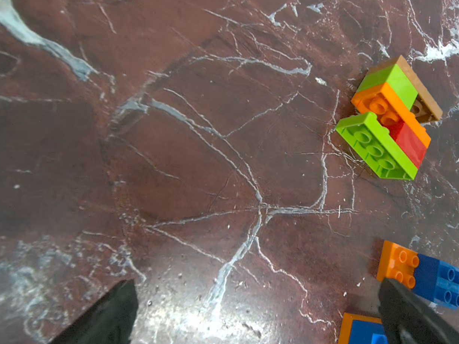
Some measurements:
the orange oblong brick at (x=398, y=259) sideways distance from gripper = Right 11.8 centimetres
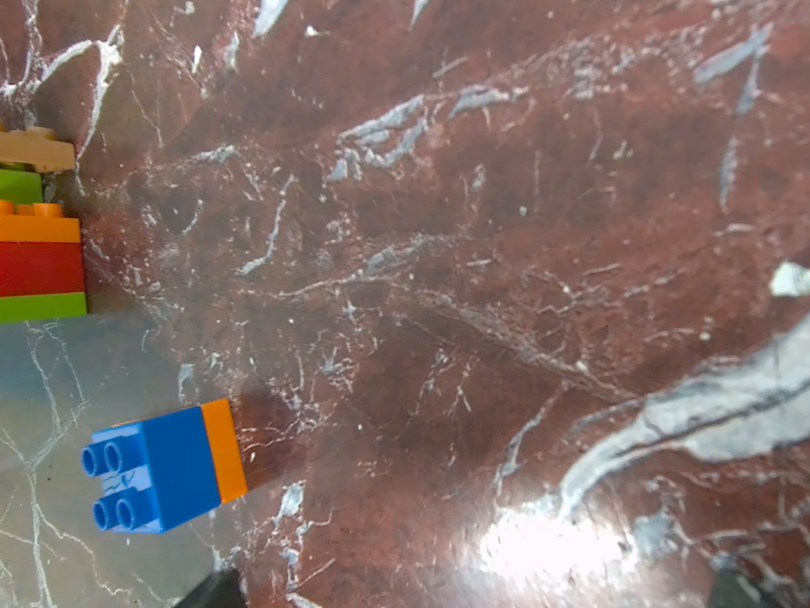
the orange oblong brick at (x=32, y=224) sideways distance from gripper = Left 17.7 centimetres
